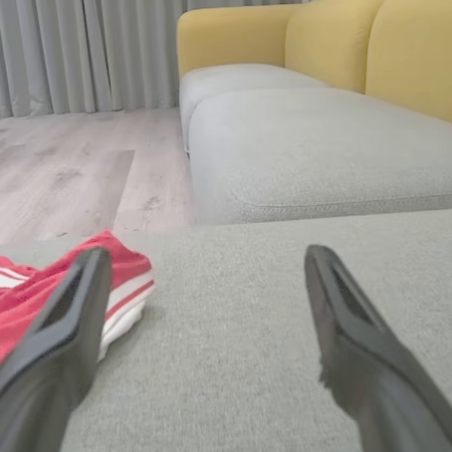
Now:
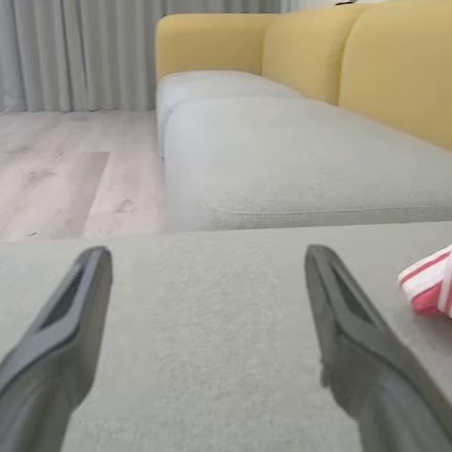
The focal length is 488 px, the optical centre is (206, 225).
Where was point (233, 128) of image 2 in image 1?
[259, 121]
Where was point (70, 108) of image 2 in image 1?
[94, 108]
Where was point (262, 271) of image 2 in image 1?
[297, 263]
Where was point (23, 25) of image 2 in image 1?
[46, 28]
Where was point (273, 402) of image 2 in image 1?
[316, 397]
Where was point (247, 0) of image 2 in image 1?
out of view
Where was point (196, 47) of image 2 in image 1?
[218, 41]
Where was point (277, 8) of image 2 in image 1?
out of view
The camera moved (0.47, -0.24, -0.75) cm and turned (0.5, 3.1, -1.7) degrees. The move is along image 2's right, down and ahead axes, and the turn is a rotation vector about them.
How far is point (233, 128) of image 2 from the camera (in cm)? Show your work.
Same point in image 1: (259, 121)
Lens distortion: small
Without the rotation = (259, 121) rotated by (-0.5, -3.1, 1.7) degrees = (235, 127)
Shift in x = 235 - 233 = 2 px, too small to triangulate
Depth by eye ~ 110.6 cm
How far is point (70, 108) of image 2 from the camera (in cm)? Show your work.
Same point in image 1: (94, 108)
Lens distortion: small
Without the rotation = (94, 108) rotated by (-0.5, -3.1, 1.7) degrees = (70, 107)
Shift in y = 107 - 108 = -1 px, too small to triangulate
Depth by eye ~ 372.2 cm
